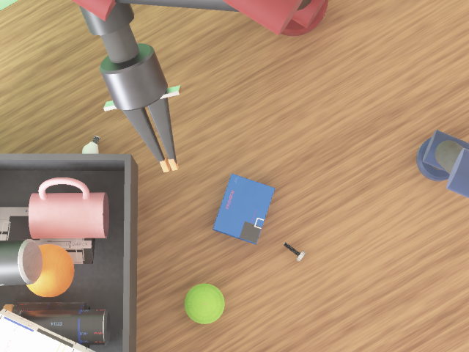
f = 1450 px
Is the gap between the camera and the bulb at (91, 147) smaller than 1 metre?

no

What depth does the camera see the can at (74, 324) at? In m, please.

approximately 2.14 metres

Find the distance between the box at (243, 209) and the camera. In m, please.

approximately 2.27 metres

Please estimate how far the mug at (68, 213) lies from the box at (243, 209). In m, please.

approximately 0.28 metres

depth of the mug at (68, 213)
In m, please.

approximately 2.17 metres

how far is the can at (74, 324) from the bulb at (91, 147) in real life
In m, please.

approximately 0.30 metres

the camera and the spot at (377, 48) more than 4 metres apart?

no

i need the depth for the spot at (71, 202)
In m, please.

approximately 2.17 metres

